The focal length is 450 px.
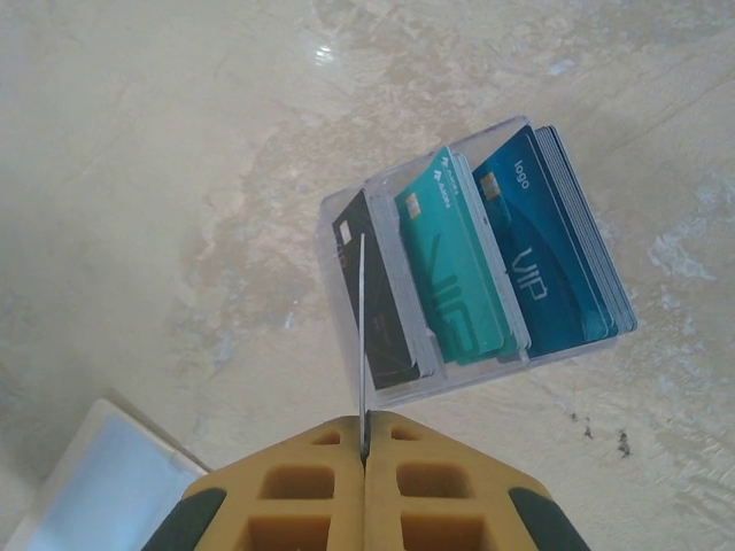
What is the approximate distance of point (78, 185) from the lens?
31.0 centimetres

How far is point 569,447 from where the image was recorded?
22.1 centimetres

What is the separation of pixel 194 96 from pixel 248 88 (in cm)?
3.9

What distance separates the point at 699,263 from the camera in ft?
0.745

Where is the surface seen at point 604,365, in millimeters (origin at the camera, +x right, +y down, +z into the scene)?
(120, 47, 225)

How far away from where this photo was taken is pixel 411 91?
0.277 metres

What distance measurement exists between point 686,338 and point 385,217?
160mm

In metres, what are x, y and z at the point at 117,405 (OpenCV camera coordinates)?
(-0.148, 0.080, 0.270)

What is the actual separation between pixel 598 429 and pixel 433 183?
0.476 feet

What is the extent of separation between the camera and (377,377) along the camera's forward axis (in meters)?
0.208

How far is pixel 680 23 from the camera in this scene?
0.255 m

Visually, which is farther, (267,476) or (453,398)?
(453,398)

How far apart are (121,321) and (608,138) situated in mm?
308

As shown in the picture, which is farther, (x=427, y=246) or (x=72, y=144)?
(x=72, y=144)

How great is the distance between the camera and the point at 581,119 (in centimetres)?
25.4

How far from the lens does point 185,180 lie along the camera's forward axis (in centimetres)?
29.4

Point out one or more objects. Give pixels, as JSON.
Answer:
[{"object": "clear tray", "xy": [330, 247]}]

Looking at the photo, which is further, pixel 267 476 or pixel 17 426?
pixel 17 426
